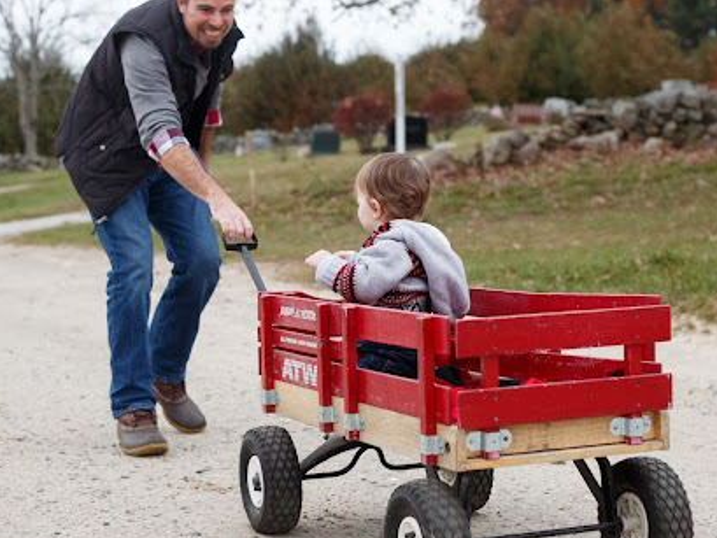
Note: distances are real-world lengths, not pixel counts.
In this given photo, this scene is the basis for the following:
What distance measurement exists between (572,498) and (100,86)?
2722mm

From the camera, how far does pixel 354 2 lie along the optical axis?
21.0 m

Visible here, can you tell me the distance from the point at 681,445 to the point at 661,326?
6.56 ft

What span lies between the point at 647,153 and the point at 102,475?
51.4ft

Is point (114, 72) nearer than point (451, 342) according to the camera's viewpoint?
No

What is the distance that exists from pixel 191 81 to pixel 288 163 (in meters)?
23.7

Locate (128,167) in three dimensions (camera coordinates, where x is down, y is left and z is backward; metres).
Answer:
(-0.45, 1.02, -5.56)

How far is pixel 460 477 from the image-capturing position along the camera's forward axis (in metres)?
3.90

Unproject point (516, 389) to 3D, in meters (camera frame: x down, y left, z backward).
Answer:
(0.33, -0.44, -3.45)

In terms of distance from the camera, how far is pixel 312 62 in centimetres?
3982

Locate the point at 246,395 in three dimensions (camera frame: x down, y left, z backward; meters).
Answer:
(0.71, 0.63, -7.03)

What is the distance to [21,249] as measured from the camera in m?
17.9

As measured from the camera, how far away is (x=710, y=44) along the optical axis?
148 feet

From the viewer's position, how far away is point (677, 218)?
47.7ft

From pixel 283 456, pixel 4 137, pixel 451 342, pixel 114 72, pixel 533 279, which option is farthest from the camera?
pixel 4 137

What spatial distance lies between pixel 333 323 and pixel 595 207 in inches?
502

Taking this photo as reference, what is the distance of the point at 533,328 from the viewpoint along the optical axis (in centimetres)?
356

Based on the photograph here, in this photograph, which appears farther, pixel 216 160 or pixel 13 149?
pixel 13 149

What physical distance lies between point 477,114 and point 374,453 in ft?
114

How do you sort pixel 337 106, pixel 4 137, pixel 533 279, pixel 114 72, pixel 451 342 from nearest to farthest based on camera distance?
pixel 451 342, pixel 114 72, pixel 533 279, pixel 337 106, pixel 4 137

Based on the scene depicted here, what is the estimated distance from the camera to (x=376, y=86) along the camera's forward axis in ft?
126

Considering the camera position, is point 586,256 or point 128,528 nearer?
point 128,528

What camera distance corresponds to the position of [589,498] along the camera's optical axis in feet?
15.6
